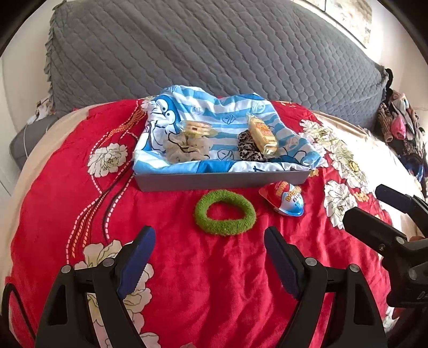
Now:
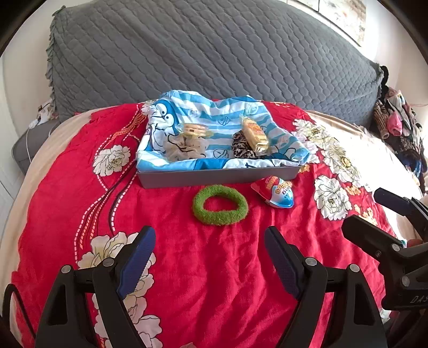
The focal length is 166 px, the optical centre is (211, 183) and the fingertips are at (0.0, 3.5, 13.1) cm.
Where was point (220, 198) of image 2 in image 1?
[225, 205]
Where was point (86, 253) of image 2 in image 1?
[78, 262]
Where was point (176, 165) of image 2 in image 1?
[177, 167]
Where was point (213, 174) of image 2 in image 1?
[217, 178]
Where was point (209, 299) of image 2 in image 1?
[212, 316]
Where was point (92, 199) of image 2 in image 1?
[85, 202]
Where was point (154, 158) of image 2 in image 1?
[153, 159]
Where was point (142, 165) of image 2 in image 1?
[139, 167]
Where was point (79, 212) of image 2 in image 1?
[71, 216]
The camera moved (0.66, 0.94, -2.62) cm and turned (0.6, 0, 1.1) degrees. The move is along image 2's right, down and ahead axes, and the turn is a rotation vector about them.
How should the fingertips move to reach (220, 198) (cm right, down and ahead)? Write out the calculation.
In image 1: (225, 205)
Lens distortion: small
Corrected for the turn = (225, 205) rotated by (-0.6, 0, -1.1) degrees = (225, 206)
Parallax in y = 206 − 198 = 8 px, too small to triangulate
Estimated depth ≈ 27.2 cm
Right of the camera = (x − centre x) × depth / focal length = (220 − 211) × 27.2 / 166 = 1.5 cm
Down from the camera = (y − centre y) × depth / focal length = (198 − 183) × 27.2 / 166 = 2.5 cm
Offset = (right, down, depth) − fingertips = (1.5, 2.5, 27.2) − (0.0, 3.5, 13.1) = (1.5, -1.0, 14.1) cm
If I closed now, would that point be between the fingertips? no
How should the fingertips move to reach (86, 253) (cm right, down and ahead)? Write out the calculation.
In image 1: (78, 262)
Lens distortion: too large to triangulate
Estimated depth ≈ 17.5 cm
Right of the camera ≈ -18.5 cm
Down from the camera ≈ 10.3 cm
Offset = (right, down, depth) − fingertips = (-18.5, 10.3, 17.5) − (0.0, 3.5, 13.1) = (-18.5, 6.8, 4.4) cm
If I closed now, would that point be between the fingertips? no
